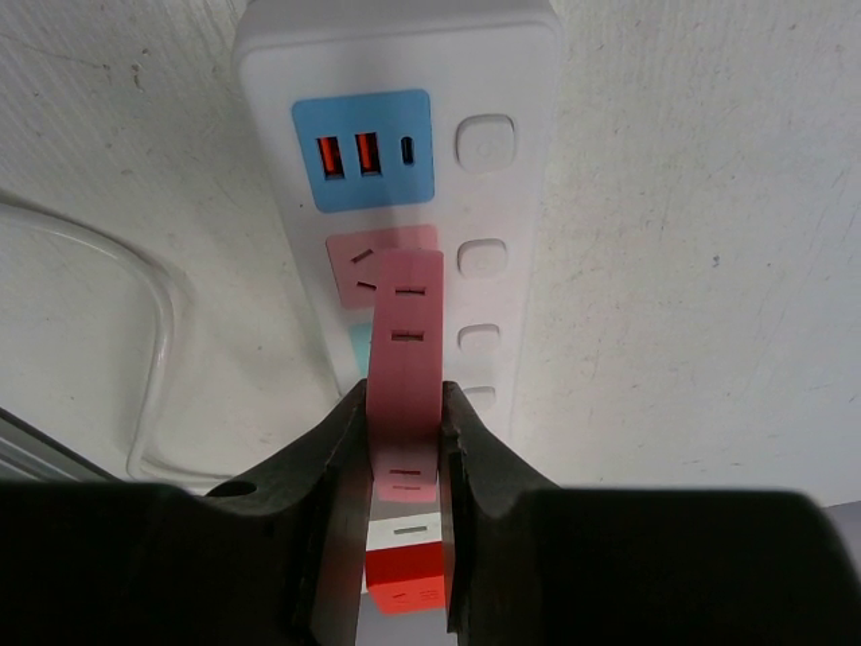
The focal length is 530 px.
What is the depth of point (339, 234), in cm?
15.8
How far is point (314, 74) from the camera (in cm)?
12.1
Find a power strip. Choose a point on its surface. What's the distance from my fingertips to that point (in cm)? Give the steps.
Where the fingertips would meet: pixel (408, 389), depth: about 14.9 cm
Power strip: pixel (401, 113), depth: about 13.0 cm
Forward = object depth - fingertip depth = 13.0 - 14.9 = -1.9 cm
Right of the fingertips: about -0.1 cm
Down from the fingertips: about -7.0 cm
Total distance = sqrt(forward^2 + right^2 + down^2) = sqrt((-1.9)^2 + (-0.1)^2 + (-7.0)^2) = 7.3 cm
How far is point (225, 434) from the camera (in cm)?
29.4
